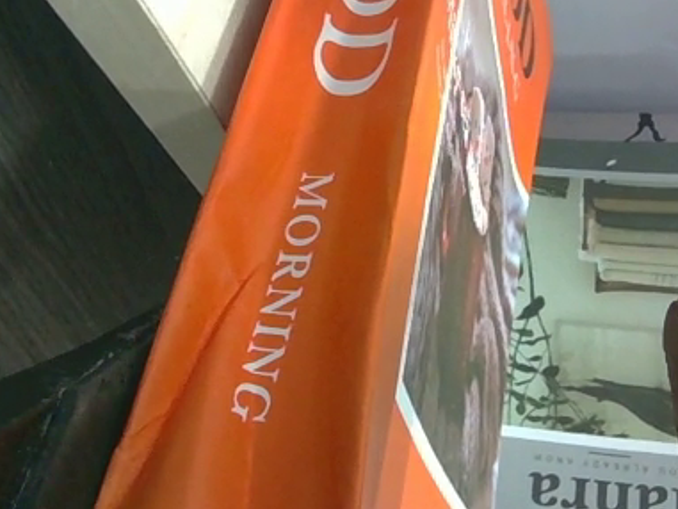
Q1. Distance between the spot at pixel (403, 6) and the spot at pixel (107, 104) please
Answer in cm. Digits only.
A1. 10.7

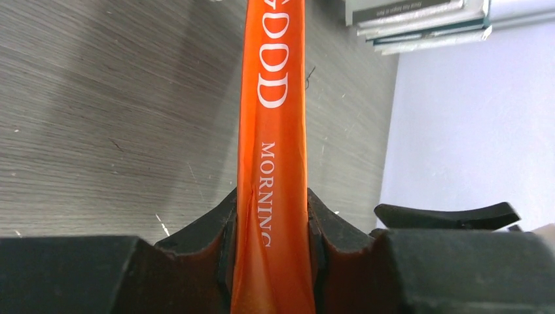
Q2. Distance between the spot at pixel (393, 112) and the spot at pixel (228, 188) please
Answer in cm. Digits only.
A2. 68.3

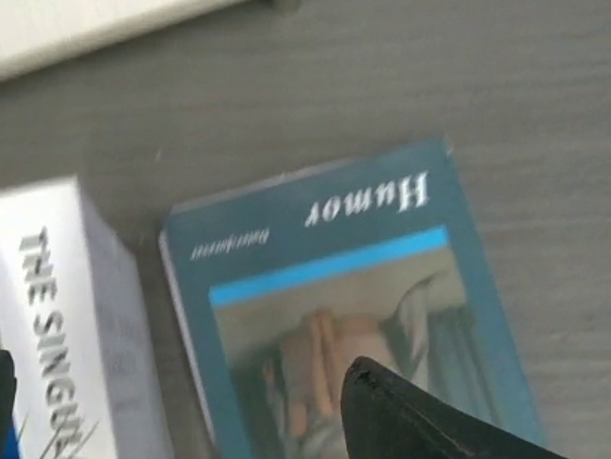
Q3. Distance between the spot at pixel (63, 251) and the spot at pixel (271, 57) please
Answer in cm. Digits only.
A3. 25.6

